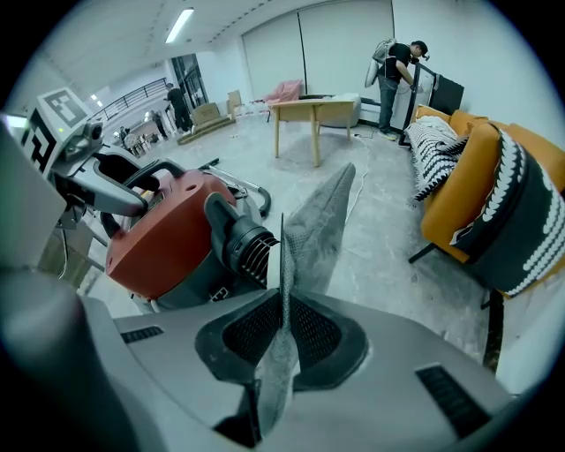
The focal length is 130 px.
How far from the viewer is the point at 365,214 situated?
2.054 ft

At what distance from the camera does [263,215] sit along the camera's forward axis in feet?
2.214

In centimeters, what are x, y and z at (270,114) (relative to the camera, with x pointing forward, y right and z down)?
(259.7, -29.0, -265.7)

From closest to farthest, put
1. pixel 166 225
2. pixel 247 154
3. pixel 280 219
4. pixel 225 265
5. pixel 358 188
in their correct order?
pixel 166 225 → pixel 225 265 → pixel 280 219 → pixel 358 188 → pixel 247 154

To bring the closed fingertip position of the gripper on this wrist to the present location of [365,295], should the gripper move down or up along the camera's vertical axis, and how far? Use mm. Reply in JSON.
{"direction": "down", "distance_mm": 192}

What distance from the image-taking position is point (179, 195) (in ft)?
0.380

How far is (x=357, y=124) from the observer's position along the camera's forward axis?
1923 millimetres

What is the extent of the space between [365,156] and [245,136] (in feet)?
6.110

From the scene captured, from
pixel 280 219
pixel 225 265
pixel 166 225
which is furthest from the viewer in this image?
pixel 280 219

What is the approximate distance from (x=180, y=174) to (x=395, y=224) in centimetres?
82.4

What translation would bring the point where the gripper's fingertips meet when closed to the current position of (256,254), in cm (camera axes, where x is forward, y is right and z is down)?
(1.7, -1.8, -2.7)

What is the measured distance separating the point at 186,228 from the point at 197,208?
0.85 inches

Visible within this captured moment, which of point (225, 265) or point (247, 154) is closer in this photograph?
point (225, 265)

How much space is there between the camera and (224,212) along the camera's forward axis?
127mm

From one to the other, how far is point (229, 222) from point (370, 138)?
2.078m

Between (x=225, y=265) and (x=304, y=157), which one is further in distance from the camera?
(x=304, y=157)

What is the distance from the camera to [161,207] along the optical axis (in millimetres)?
108

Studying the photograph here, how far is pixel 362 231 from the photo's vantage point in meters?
0.566

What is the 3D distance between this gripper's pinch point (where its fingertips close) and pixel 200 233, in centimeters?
9.3

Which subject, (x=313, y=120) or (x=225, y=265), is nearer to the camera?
(x=225, y=265)

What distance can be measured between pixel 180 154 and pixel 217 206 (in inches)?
131.37

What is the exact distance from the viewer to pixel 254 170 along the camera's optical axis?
41.49 inches

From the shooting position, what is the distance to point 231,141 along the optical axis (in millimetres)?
1869

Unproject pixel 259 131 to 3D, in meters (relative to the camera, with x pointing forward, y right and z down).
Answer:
(1.992, -0.408, -1.628)

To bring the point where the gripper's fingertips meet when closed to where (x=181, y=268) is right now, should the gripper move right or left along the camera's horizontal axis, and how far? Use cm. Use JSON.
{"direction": "left", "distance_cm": 9.9}

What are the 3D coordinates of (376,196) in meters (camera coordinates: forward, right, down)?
(0.697, 0.562, -0.183)

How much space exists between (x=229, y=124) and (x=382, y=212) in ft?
15.350
